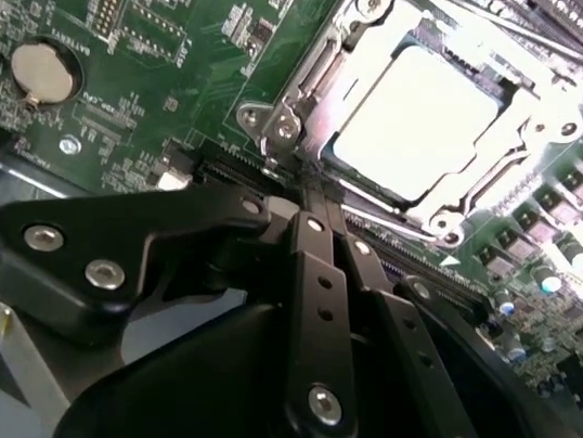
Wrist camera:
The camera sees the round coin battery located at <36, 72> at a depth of 13.8 cm.
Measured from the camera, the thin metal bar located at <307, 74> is 13.7 cm away.
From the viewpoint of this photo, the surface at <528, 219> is 16.6 cm away.
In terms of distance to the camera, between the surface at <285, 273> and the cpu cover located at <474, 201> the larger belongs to the cpu cover located at <474, 201>.
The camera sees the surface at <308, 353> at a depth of 7.0 cm.
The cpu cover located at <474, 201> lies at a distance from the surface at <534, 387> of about 13.0 cm.
